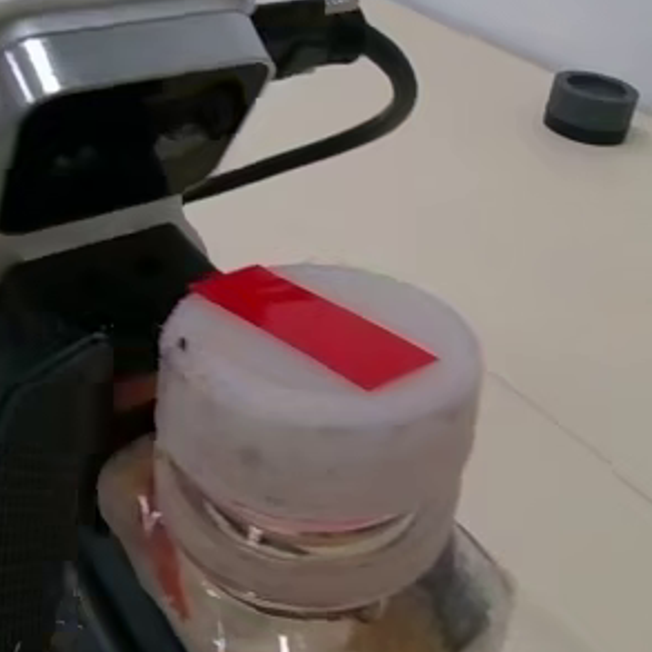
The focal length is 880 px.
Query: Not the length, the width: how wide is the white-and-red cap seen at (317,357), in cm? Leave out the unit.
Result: 3.9
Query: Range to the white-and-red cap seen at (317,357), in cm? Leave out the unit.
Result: 10.6
